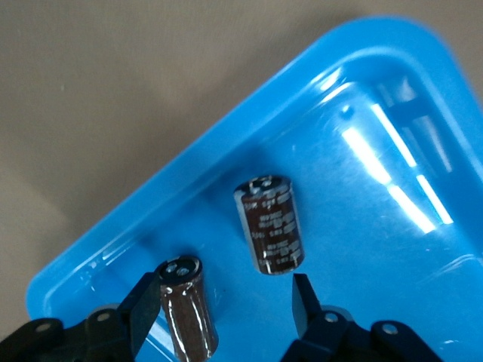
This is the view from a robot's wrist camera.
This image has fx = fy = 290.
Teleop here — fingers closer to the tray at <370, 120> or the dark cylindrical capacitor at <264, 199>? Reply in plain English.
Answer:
Of the dark cylindrical capacitor at <264, 199> and the tray at <370, 120>, the fingertips are closer to the dark cylindrical capacitor.
